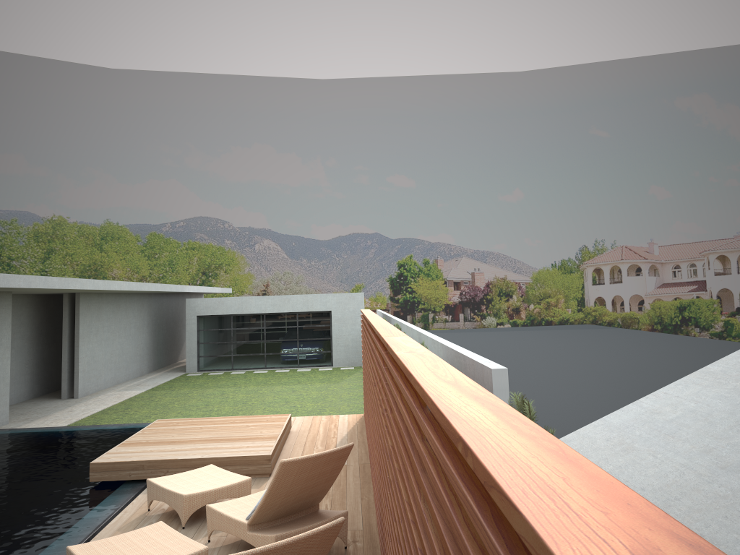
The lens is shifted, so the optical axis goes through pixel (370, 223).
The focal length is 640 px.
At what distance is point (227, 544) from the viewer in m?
5.20

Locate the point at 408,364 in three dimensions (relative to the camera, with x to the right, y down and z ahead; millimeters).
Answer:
(131, 478, 2171)

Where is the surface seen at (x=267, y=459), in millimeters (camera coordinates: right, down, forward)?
(-1150, 2629, 7133)

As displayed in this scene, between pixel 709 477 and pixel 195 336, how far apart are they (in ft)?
64.8

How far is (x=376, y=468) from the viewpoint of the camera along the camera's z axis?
5409 mm

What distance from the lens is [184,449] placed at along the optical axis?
7.53m

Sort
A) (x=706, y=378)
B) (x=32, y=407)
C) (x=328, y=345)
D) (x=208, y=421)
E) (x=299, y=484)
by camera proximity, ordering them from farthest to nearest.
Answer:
(x=328, y=345), (x=32, y=407), (x=706, y=378), (x=208, y=421), (x=299, y=484)

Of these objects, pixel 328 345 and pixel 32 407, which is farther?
pixel 328 345

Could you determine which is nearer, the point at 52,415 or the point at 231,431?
the point at 231,431

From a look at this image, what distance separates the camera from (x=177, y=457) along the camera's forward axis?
7.19 metres

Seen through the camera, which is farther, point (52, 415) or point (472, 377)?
point (52, 415)

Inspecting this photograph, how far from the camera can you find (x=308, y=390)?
18.1 meters

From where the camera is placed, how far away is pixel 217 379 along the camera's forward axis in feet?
71.6

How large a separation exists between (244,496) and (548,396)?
15015mm

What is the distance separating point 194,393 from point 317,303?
7060 millimetres

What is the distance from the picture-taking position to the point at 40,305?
19.0 m

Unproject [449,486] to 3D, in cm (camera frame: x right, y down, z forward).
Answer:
(17, 56, 136)

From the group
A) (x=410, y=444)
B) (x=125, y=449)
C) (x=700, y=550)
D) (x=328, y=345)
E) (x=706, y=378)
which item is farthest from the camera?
(x=328, y=345)

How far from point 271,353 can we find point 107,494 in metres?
17.8

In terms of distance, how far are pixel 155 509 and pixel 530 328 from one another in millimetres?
48606

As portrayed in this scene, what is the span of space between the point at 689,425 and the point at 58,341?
18145mm

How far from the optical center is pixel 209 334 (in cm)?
2437

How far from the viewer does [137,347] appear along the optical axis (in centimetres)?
2320
